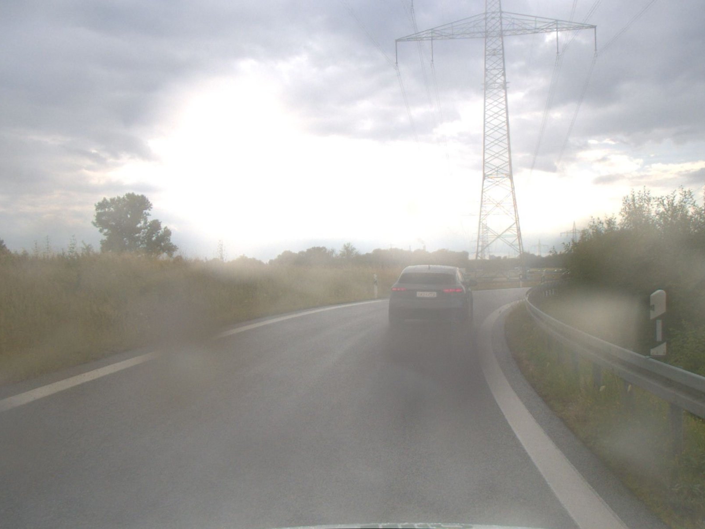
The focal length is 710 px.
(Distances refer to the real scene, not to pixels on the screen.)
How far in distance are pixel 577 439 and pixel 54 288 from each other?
14690 millimetres

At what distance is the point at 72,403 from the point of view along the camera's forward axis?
7.66 m

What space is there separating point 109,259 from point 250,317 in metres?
9.41

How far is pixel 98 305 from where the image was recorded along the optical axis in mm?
19469

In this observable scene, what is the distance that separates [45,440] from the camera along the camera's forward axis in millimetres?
5952

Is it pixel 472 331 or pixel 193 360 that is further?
pixel 472 331

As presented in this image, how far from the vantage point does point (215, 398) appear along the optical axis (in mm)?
8156

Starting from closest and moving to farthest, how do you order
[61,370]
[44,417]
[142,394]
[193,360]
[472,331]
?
1. [44,417]
2. [142,394]
3. [61,370]
4. [193,360]
5. [472,331]

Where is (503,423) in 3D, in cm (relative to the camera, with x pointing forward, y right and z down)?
(710, 152, 152)

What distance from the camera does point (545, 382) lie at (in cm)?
921

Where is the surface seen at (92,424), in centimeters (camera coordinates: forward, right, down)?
(664, -239, 140)

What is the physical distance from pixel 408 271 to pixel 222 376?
19.4 ft

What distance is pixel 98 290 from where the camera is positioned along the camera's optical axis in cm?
2131

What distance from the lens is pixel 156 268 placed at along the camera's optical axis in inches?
1116

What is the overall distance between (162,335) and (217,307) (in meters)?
11.1

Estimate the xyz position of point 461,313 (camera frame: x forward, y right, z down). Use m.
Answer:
(14.27, 2.21, 0.93)

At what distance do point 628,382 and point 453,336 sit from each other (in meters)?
8.09

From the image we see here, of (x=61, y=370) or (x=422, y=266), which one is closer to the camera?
(x=61, y=370)

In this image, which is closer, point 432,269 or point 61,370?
point 61,370

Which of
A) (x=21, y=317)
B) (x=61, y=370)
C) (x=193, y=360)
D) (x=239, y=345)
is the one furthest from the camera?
(x=21, y=317)

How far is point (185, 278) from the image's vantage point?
26822mm

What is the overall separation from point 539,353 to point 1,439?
26.2ft

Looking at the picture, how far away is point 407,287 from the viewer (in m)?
14.5
